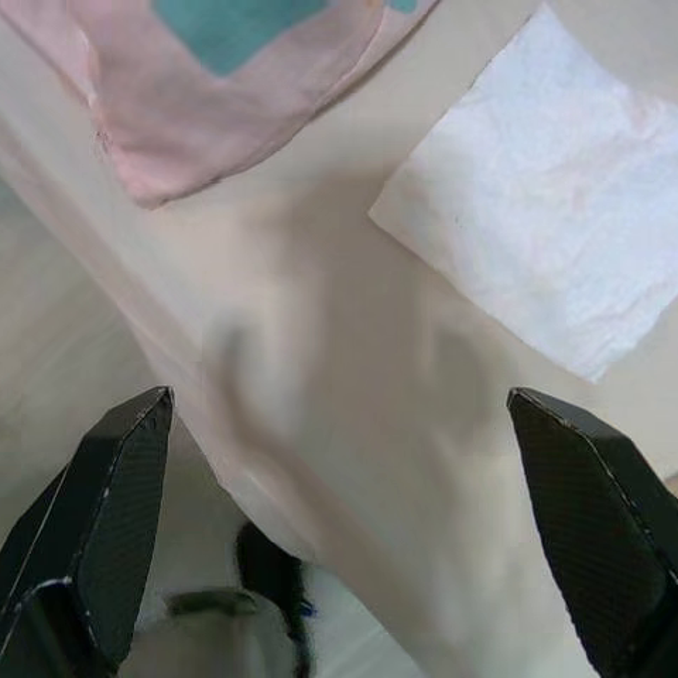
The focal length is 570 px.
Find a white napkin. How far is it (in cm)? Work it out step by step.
Pixel: (567, 197)
Endpoints: (479, 304), (648, 96)
Apparent size = √((648 - 479)² + (304 - 96)²) = 268 px
Physical size ≈ 9.5 cm
Depth = focal length × physical size / apparent size = 570 × 9.5 / 268 = 20.2 cm
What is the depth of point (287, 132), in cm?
18.4
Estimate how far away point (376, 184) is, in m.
0.20
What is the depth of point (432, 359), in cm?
19.4
